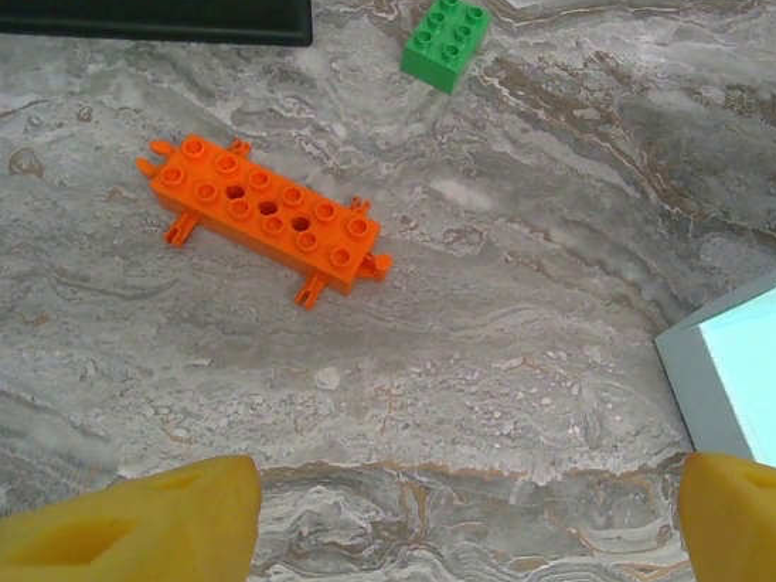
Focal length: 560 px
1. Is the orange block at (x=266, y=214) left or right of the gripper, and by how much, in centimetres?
left: 9.2 cm
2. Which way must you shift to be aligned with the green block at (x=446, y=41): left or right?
left
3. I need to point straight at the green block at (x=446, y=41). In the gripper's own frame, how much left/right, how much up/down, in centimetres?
left: 1.1 cm; up: 5.8 cm
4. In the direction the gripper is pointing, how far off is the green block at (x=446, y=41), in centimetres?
25.5 cm
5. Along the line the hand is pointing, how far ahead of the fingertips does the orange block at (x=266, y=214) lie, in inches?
6.8 in
